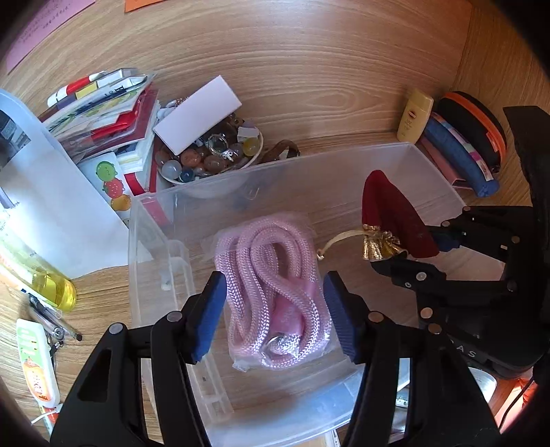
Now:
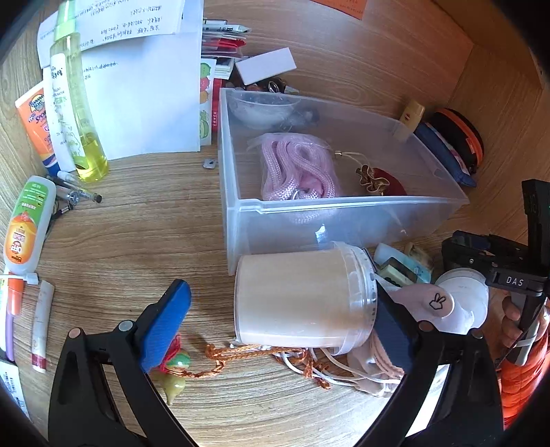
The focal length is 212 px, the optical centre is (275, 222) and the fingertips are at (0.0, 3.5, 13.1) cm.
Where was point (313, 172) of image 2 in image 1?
[289, 297]
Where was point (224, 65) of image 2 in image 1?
[130, 151]
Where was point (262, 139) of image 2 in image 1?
[217, 244]
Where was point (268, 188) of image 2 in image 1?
[233, 337]
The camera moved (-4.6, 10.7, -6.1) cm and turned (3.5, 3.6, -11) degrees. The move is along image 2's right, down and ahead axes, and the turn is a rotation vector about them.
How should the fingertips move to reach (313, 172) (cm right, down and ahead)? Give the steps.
In image 1: (289, 297)
Lens distortion: small
Without the rotation = (289, 297) rotated by (-3.5, -3.6, 11) degrees = (260, 312)
Parallax in y = 312 − 172 = 140 px
Pixels from centre = 312 − 222 = 90 px
Depth = (focal length × move down − pixels from centre × move ahead) / parallax = (212 × 10.7 − 90 × (-6.1)) / 140 = (2268.4 − (-549)) / 140 = 2817.4 / 140 = 20.1 cm
Right of the camera ≈ 3.7 cm
Down from the camera ≈ -4.9 cm
Offset = (right, down, depth) − fingertips = (3.7, -4.9, 20.1) − (0.0, 3.5, 13.1) = (3.7, -8.4, 7.0) cm
Between the fingers? no
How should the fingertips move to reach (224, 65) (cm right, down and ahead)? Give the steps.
In image 1: (130, 151)
Lens distortion: too large to triangulate
Depth by eye ≈ 17.7 cm
Right of the camera ≈ -5.5 cm
Down from the camera ≈ -17.0 cm
Offset = (right, down, depth) − fingertips = (-5.5, -17.0, 17.7) − (0.0, 3.5, 13.1) = (-5.5, -20.5, 4.6) cm
Between the fingers? no
